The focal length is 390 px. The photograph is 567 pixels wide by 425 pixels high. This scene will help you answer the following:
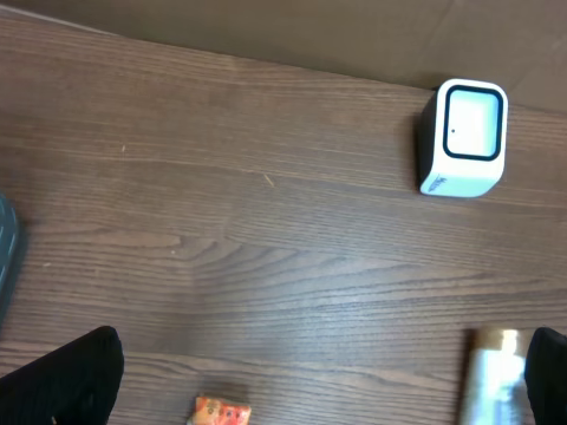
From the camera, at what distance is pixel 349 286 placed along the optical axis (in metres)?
0.43

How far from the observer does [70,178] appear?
45.5 centimetres

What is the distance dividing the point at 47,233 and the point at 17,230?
3.6 centimetres

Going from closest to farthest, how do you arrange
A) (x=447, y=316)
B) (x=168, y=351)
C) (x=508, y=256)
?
(x=168, y=351) → (x=447, y=316) → (x=508, y=256)

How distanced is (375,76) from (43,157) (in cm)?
42.5

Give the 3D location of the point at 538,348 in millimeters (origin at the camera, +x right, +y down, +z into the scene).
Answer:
(57, 31, 80)

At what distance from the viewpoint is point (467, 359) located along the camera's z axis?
1.367 ft

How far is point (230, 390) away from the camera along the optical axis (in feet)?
1.29

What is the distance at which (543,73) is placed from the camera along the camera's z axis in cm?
47.3

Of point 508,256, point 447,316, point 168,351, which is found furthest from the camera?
point 508,256

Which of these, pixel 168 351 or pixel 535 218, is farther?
pixel 535 218

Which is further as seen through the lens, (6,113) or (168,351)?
(6,113)

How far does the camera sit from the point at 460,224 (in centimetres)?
46.9

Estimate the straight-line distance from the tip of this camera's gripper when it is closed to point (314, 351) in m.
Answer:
0.34

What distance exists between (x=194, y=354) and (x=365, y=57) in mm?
417

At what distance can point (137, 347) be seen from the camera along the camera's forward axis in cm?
40.2

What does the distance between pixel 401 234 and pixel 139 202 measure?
0.31m

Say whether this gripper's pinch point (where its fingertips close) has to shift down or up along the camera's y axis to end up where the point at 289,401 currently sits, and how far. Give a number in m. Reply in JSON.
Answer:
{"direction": "down", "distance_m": 0.161}

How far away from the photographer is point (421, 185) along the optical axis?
0.46 metres

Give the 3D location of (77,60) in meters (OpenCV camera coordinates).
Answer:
(-0.257, -0.191, 0.505)

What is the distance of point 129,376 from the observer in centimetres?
39.3

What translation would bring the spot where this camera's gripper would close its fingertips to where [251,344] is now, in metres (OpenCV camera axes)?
(-0.042, 0.105, 0.314)

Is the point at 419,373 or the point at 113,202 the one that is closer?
the point at 419,373

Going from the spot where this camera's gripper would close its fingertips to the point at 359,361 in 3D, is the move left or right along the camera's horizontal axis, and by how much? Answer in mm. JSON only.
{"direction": "right", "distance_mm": 75}

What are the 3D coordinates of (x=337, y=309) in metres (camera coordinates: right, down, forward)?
(0.061, 0.109, 0.426)

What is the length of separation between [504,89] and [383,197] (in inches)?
9.71

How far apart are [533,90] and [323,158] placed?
31.7 cm
